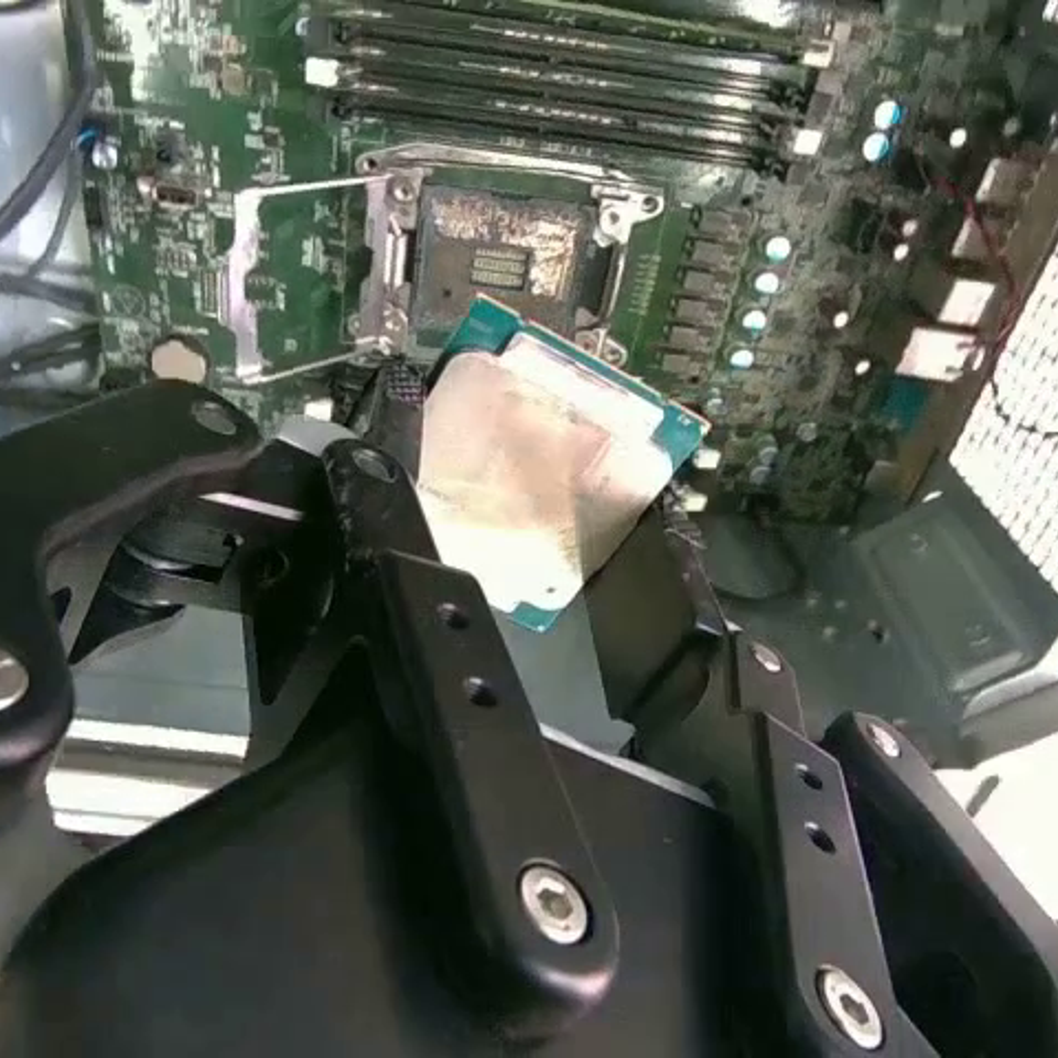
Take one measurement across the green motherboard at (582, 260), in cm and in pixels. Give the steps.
Actual span ≈ 28.7 cm
Edge pixels: (93, 260), (918, 260)
Span in the image = 918 - 93 = 825 px
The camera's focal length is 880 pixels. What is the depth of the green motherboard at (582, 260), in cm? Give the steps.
Depth = focal length · actual span / span in the image = 880 · 28.7 / 825 = 30.6 cm
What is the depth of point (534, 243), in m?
0.295
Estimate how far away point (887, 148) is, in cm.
27.4
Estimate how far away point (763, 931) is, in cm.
7.2
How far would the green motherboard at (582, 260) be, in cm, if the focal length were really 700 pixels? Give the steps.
Depth = focal length · actual span / span in the image = 700 · 28.7 / 825 = 24.4 cm
